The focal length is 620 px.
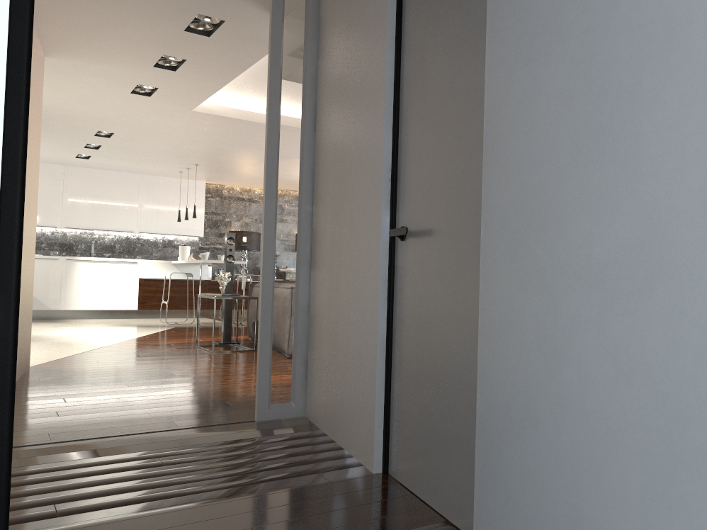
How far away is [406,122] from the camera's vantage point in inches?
97.2

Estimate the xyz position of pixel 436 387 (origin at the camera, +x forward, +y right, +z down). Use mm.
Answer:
(2128, 286, 423)

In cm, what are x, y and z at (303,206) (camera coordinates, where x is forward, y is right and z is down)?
(356, -28, -33)

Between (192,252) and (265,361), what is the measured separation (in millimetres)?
9031

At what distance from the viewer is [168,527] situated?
1993 millimetres

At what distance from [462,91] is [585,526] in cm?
142

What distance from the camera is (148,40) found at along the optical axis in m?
4.79

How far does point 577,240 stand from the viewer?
1096 millimetres

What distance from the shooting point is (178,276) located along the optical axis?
11.3 metres

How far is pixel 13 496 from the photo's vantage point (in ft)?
7.49

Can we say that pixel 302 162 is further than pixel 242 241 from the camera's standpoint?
No

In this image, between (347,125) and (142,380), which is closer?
(347,125)

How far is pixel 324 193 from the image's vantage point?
3.36m

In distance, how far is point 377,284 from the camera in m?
2.55

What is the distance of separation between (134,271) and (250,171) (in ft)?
8.60

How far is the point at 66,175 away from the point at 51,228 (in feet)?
3.05

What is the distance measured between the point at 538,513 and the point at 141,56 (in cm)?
496

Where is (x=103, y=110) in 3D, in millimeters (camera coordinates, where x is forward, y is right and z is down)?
(7008, -2661, -1653)

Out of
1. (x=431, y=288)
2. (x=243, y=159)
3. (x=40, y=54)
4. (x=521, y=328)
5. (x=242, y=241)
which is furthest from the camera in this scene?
(x=242, y=241)

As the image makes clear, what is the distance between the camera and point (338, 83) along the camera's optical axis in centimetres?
318

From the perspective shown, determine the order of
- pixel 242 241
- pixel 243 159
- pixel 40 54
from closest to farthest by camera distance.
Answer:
1. pixel 40 54
2. pixel 243 159
3. pixel 242 241

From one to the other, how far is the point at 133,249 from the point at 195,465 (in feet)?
31.5

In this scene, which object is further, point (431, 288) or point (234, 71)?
point (234, 71)
